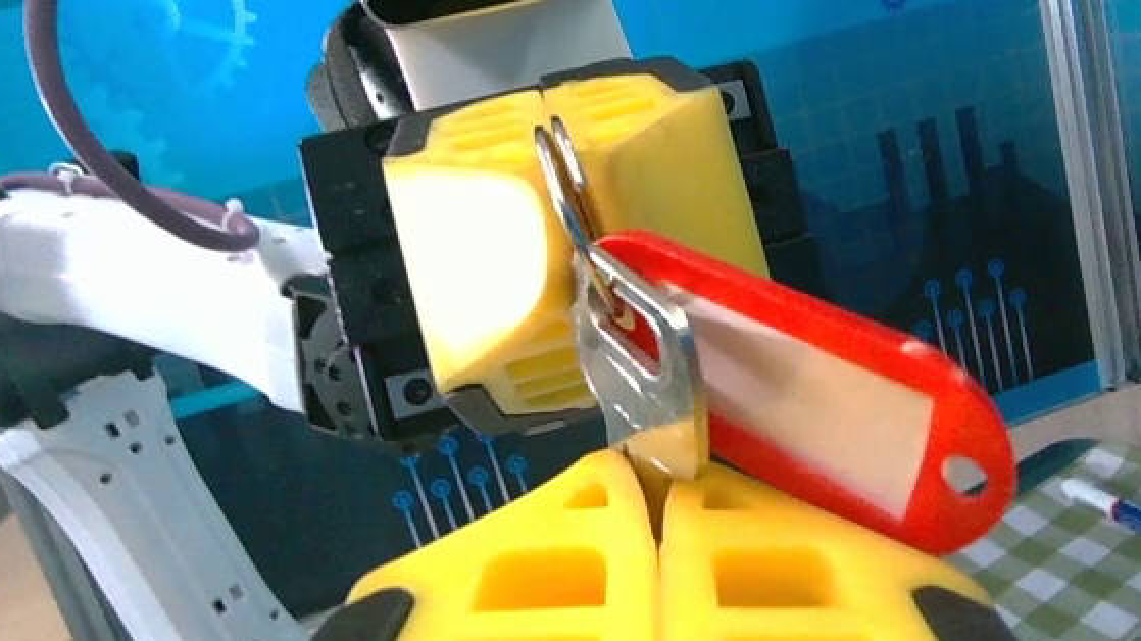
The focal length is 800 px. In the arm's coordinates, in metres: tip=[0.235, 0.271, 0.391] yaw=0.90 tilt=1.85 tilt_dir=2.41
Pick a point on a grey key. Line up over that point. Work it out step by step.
Grey key: pixel (641, 370)
Going straight down, the gripper lands at: (659, 501)
Gap right in the image ≈ 0.002 m
Gap up in the image ≈ -0.011 m (measured parallel to the ground, though from here the point appears above the landing spot)
Image right, in the arm's axes = (cos(yaw), sin(yaw)) = (cos(0.90), sin(0.90)) = (0.622, 0.783)
Image up, in the arm's axes = (-sin(yaw), cos(yaw)) = (-0.783, 0.622)
Move = gap right * image right + gap up * image up = 0.002 * (0.622, 0.783) + (-0.011) * (-0.783, 0.622) = (0.010, -0.005) m
New position = tip + move = (0.235, 0.271) + (0.010, -0.005) = (0.245, 0.266) m
Length of the move = sqrt(0.010^2 + (-0.005)^2) = 0.011 m
Lined up before the move (within 0.02 m)? 0.011 < 0.02, so yes
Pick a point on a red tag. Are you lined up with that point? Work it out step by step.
Red tag: pixel (850, 401)
Going straight down, the gripper lands at: (659, 501)
Gap right in the image ≈ 0.021 m
Gap up in the image ≈ -0.019 m (measured parallel to the ground, though from here the point appears above the landing spot)
Image right, in the arm's axes = (cos(yaw), sin(yaw)) = (cos(0.90), sin(0.90)) = (0.622, 0.783)
Image up, in the arm's axes = (-sin(yaw), cos(yaw)) = (-0.783, 0.622)
Move = gap right * image right + gap up * image up = 0.021 * (0.622, 0.783) + (-0.019) * (-0.783, 0.622) = (0.028, 0.005) m
New position = tip + move = (0.235, 0.271) + (0.028, 0.005) = (0.263, 0.276) m
Length of the move = sqrt(0.028^2 + 0.005^2) = 0.028 m
Lined up (within 0.02 m)? 0.028 >= 0.02, so no
